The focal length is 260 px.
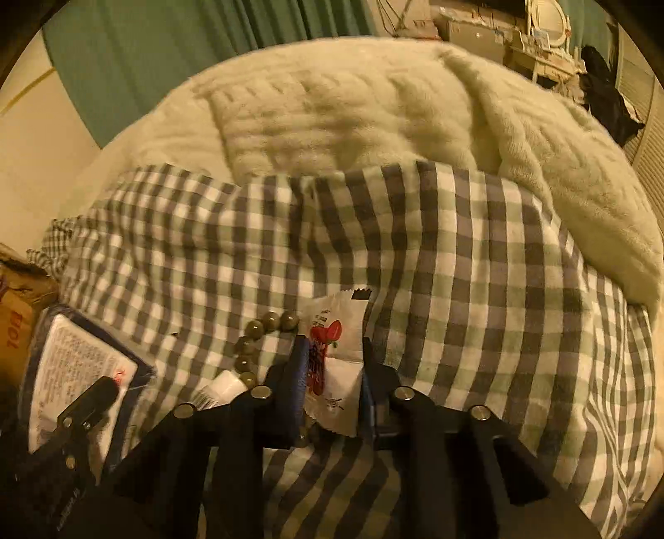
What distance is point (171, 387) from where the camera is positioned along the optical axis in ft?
0.414

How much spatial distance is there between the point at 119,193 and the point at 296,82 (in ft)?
0.544

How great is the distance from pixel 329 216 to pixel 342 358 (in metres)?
0.076

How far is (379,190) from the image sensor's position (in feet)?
0.398

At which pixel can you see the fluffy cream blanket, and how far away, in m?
(373, 108), 0.122 m

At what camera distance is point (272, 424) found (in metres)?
0.067

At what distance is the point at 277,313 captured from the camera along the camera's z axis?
5.99 inches

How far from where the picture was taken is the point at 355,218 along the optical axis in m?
0.132

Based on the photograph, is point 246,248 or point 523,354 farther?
point 246,248

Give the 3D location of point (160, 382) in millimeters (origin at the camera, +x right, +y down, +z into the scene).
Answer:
(-110, 67, 127)

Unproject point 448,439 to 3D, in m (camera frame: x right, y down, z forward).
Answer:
(0.036, 0.050, 0.062)

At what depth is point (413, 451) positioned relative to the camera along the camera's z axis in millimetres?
53

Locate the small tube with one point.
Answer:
(224,387)

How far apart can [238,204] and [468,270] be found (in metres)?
0.139

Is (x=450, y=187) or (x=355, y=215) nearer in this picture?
(x=450, y=187)

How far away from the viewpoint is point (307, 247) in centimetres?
15.5

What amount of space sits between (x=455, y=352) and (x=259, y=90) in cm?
20.8

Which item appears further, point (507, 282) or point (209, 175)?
point (209, 175)

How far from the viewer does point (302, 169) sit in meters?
0.145

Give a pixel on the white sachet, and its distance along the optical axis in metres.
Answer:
(336, 353), 0.106 metres
